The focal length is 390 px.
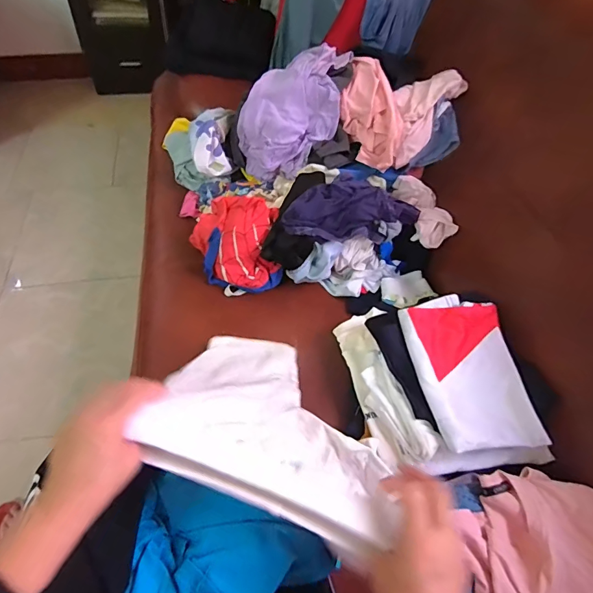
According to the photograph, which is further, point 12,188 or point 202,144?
point 12,188

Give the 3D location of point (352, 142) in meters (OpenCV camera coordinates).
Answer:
(0.104, -0.297, 0.765)

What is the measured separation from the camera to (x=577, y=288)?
0.563 m

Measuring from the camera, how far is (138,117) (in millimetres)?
1675

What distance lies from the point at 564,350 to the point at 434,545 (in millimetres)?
359

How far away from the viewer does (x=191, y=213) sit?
846mm

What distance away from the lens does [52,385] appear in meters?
0.953

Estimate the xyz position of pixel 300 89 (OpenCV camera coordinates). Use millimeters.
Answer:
(3, -386, 728)

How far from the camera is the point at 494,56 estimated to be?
722mm

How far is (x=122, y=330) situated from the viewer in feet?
3.565

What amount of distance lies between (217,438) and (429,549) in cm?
20.8

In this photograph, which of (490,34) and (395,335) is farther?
(490,34)

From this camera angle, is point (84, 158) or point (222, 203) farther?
point (84, 158)

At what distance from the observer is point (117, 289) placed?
118.2 cm

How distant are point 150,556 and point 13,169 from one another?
1.603 metres

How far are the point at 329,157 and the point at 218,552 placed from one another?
65.5 centimetres

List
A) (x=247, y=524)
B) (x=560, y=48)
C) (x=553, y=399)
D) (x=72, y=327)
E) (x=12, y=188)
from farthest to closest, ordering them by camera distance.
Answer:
(x=12, y=188), (x=72, y=327), (x=560, y=48), (x=553, y=399), (x=247, y=524)

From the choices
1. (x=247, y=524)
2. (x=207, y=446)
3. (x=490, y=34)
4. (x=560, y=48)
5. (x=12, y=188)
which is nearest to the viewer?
(x=207, y=446)

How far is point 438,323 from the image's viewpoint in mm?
583

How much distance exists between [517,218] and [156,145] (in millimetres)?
832

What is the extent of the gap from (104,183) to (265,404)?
125.9 centimetres

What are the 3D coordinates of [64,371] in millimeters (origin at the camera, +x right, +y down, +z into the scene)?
(-607, 195, 973)

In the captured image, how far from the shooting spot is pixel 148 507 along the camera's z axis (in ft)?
1.479
